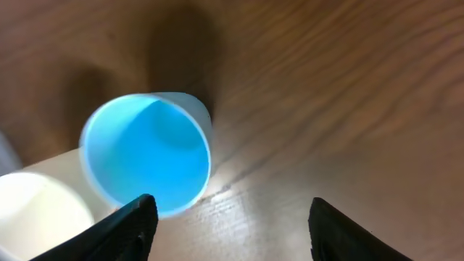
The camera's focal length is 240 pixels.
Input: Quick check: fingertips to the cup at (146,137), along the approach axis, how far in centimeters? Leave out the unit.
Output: 11.1
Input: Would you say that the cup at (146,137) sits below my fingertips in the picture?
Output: no
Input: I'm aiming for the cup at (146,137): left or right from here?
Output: left
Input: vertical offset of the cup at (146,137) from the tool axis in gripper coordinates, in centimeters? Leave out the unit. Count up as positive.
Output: -2.0
